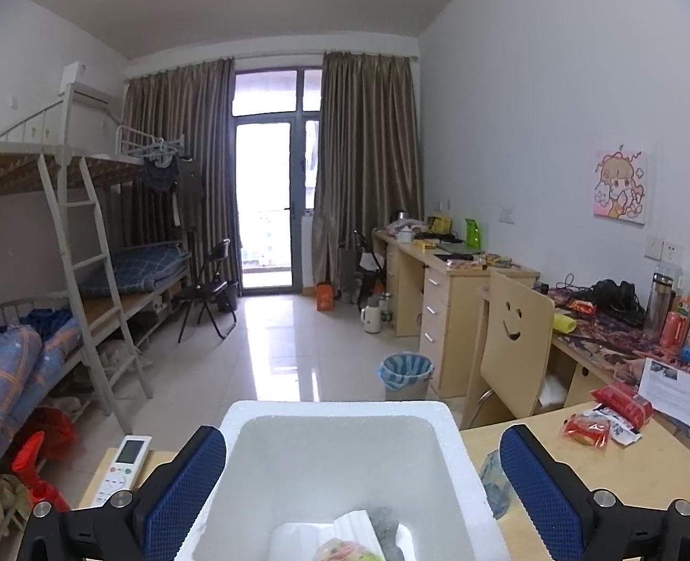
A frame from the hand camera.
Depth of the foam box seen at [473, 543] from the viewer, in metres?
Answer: 0.117 metres
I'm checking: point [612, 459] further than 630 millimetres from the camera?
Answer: No
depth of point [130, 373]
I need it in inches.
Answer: 76.2 inches
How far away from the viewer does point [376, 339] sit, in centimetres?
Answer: 255.2 centimetres
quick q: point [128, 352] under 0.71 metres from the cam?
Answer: No
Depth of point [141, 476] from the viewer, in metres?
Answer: 0.317 metres
